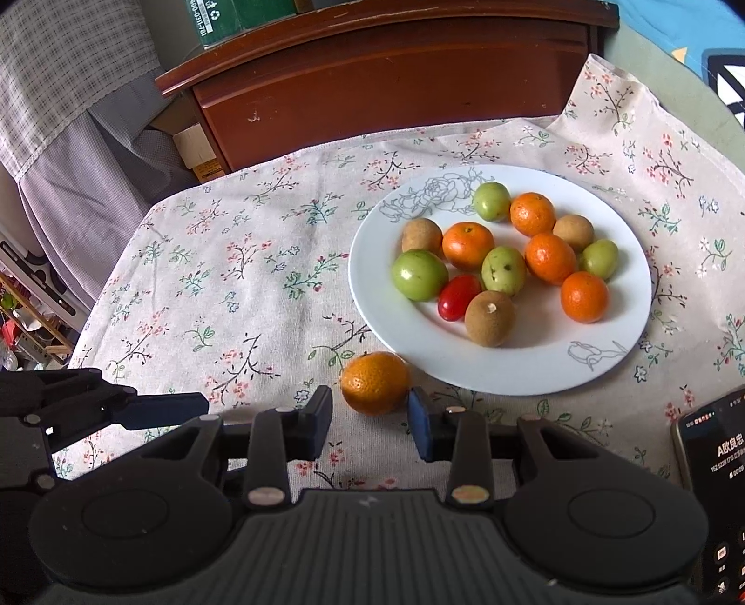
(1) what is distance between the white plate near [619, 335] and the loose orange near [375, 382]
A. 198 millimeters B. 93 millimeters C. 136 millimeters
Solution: C
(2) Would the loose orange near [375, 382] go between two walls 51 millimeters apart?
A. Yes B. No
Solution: A
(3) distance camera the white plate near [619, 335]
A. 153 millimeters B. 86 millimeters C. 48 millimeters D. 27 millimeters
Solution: A
